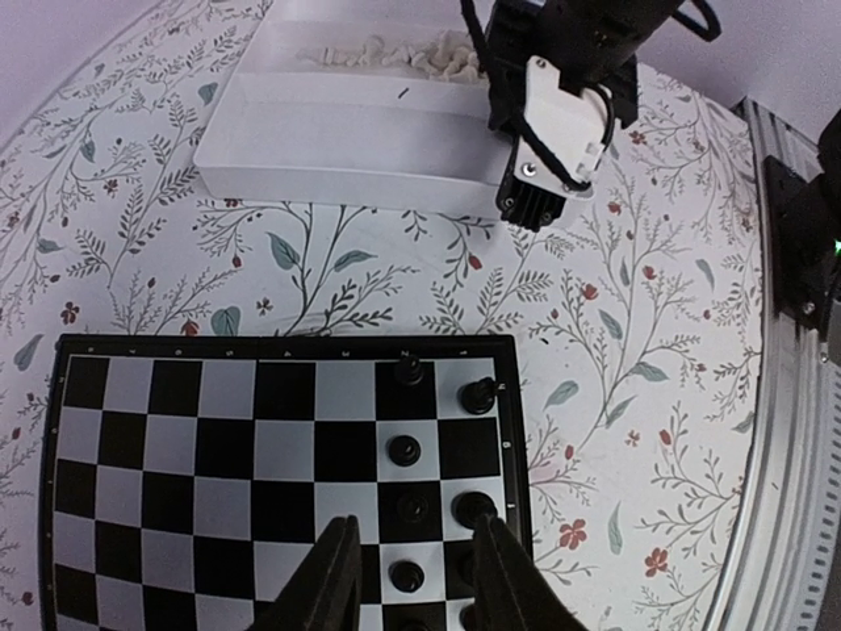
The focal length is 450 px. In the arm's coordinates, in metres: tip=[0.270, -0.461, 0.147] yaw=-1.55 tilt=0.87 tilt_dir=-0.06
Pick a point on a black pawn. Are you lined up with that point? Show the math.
Black pawn: at (477, 397)
Spot straight below the gripper: (395, 516)
Offset right in the picture ~ 0.041 m
Offset up in the picture ~ 0.060 m
Picture right, in the arm's axes = (cos(yaw), sin(yaw)) = (cos(-1.55), sin(-1.55)) = (0.021, -1.000)
Picture up, in the arm's axes = (-sin(yaw), cos(yaw)) = (1.000, 0.021)
Move = offset right * picture right + offset up * picture up = 0.041 * (0.021, -1.000) + 0.060 * (1.000, 0.021) = (0.061, -0.040) m
Goal = tip + move = (0.270, -0.461) + (0.061, -0.040) = (0.331, -0.501) m
Length of the move = sqrt(0.061**2 + (-0.040)**2) = 0.073 m
Lined up (within 0.02 m)? 0.073 >= 0.02, so no
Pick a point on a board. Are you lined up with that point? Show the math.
Board: at (203, 456)
Spot straight below the gripper: (395, 516)
Offset right in the picture ~ -0.101 m
Offset up in the picture ~ 0.024 m
Picture right, in the arm's axes = (cos(yaw), sin(yaw)) = (cos(-1.55), sin(-1.55)) = (0.021, -1.000)
Picture up, in the arm's axes = (-sin(yaw), cos(yaw)) = (1.000, 0.021)
Move = offset right * picture right + offset up * picture up = -0.101 * (0.021, -1.000) + 0.024 * (1.000, 0.021) = (0.022, 0.102) m
Goal = tip + move = (0.270, -0.461) + (0.022, 0.102) = (0.292, -0.359) m
Length of the move = sqrt(0.022**2 + 0.102**2) = 0.104 m
Lined up (within 0.02 m)? 0.104 >= 0.02, so no
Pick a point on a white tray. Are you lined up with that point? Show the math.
White tray: at (381, 137)
Spot straight below the gripper: (395, 516)
Offset right in the picture ~ -0.015 m
Offset up in the picture ~ 0.253 m
Picture right, in the arm's axes = (cos(yaw), sin(yaw)) = (cos(-1.55), sin(-1.55)) = (0.021, -1.000)
Picture up, in the arm's axes = (-sin(yaw), cos(yaw)) = (1.000, 0.021)
Move = offset right * picture right + offset up * picture up = -0.015 * (0.021, -1.000) + 0.253 * (1.000, 0.021) = (0.253, 0.020) m
Goal = tip + move = (0.270, -0.461) + (0.253, 0.020) = (0.523, -0.441) m
Length of the move = sqrt(0.253**2 + 0.020**2) = 0.254 m
Lined up (within 0.02 m)? 0.254 >= 0.02, so no
